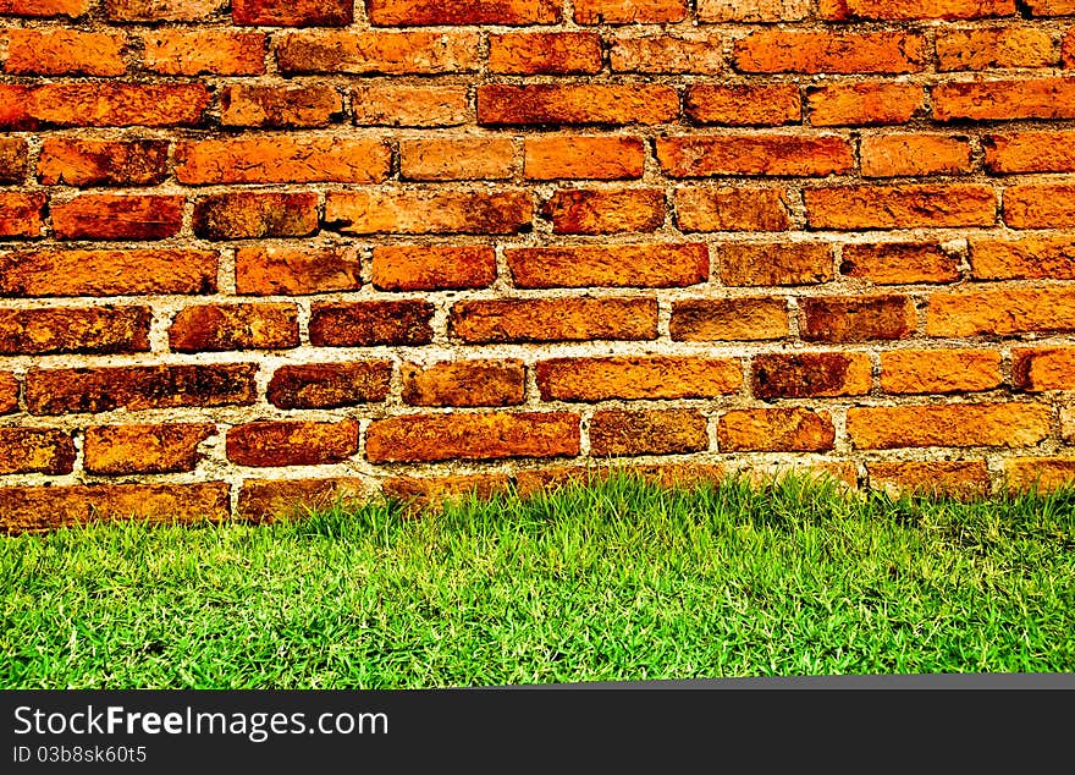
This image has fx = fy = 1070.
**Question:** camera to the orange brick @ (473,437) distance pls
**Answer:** That's 107.9 cm.

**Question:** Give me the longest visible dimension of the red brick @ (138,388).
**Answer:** close to 22.5 cm

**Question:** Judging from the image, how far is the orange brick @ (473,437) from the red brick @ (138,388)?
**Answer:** About 33.4 cm, straight-line.

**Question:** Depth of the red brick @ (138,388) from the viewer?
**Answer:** It's roughly 105.2 cm from the lens.

